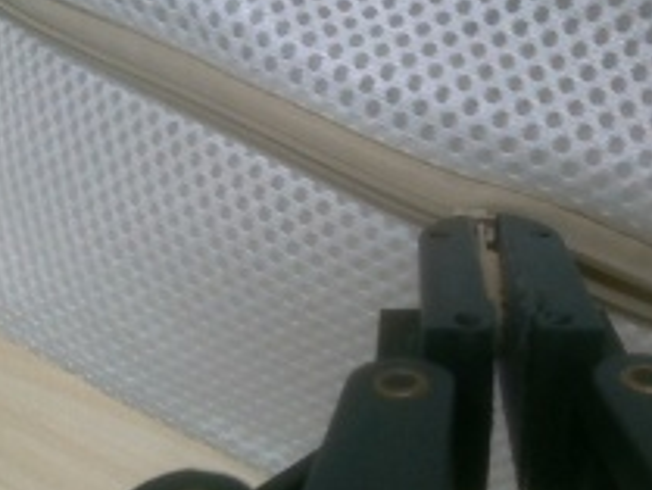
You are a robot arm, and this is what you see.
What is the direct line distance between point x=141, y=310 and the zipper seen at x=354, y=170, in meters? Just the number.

0.062

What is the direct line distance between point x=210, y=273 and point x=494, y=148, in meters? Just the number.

0.061

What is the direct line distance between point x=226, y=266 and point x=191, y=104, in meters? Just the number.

0.031

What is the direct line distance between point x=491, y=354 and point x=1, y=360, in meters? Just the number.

0.184

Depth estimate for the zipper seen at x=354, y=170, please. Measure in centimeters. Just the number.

11.3

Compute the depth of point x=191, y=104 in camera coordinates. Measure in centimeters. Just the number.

13.0

